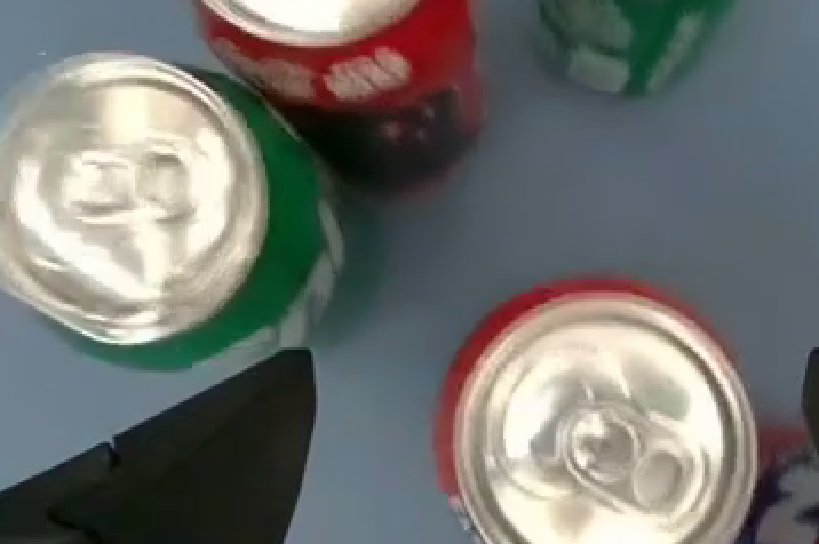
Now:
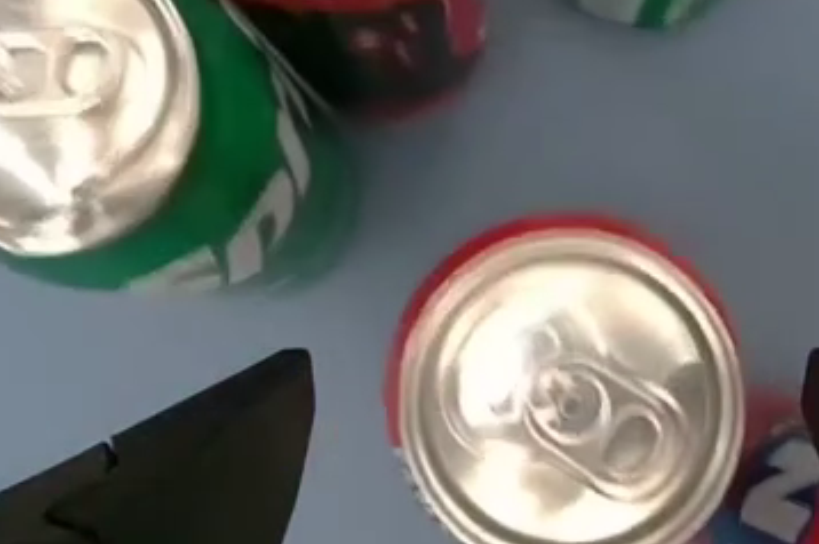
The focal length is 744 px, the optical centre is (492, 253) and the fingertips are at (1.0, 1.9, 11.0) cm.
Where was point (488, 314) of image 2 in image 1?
[526, 372]
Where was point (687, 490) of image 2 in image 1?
[711, 516]
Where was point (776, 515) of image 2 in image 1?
[789, 534]
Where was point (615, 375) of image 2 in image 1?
[641, 419]
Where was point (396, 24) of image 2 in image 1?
[418, 114]
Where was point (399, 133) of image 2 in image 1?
[415, 204]
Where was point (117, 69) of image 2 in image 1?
[193, 178]
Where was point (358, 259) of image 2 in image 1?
[385, 316]
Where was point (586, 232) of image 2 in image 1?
[607, 294]
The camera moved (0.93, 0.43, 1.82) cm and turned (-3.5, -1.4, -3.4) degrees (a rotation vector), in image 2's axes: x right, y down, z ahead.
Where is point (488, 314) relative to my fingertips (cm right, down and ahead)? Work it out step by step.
Match in image 1: (526, 372)
Lens distortion: small
With the camera's turn undone = (526, 372) rotated by (3.5, 1.4, 3.4) degrees = (538, 328)
Parallax in x = 538 − 488 = 50 px
Pixels from centre = 538 − 492 = 46 px
Depth = (focal length × move right − pixels from centre × move ahead) ÷ parallax = (744 × 0.93 − 46 × 1.82) ÷ 50 = (691.92 − 83.72) ÷ 50 = 608.2 ÷ 50 = 12.2 cm
Right of the camera = (x − centre x) × depth ÷ focal length = (488 − 492) × 12.2 ÷ 744 = -0.1 cm
Down from the camera = (y − centre y) × depth ÷ focal length = (314 − 253) × 12.2 ÷ 744 = 1.0 cm
Offset = (right, down, depth) − fingertips = (-0.1, 1.0, 12.2) − (1.0, 1.9, 11.0) = (-1.1, -0.9, 1.2) cm
Between the fingers? maybe
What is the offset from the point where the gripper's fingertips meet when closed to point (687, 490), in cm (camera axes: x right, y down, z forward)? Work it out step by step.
Match in image 1: (711, 516)
Lens distortion: small
With the camera's turn undone = (711, 516) rotated by (3.5, 1.4, 3.4) degrees = (712, 480)
Parallax in x = 712 − 687 = 25 px
Pixels from centre = 712 − 492 = 220 px
Depth = (focal length × move right − pixels from centre × move ahead) ÷ parallax = (744 × 0.93 − 220 × 1.82) ÷ 25 = (691.92 − 400.4) ÷ 25 = 291.52 ÷ 25 = 11.7 cm
Right of the camera = (x − centre x) × depth ÷ focal length = (687 − 492) × 11.7 ÷ 744 = 3.1 cm
Down from the camera = (y − centre y) × depth ÷ focal length = (490 − 253) × 11.7 ÷ 744 = 3.7 cm
Offset = (right, down, depth) − fingertips = (3.1, 3.7, 11.7) − (1.0, 1.9, 11.0) = (2.1, 1.8, 0.7) cm
Between the fingers? no
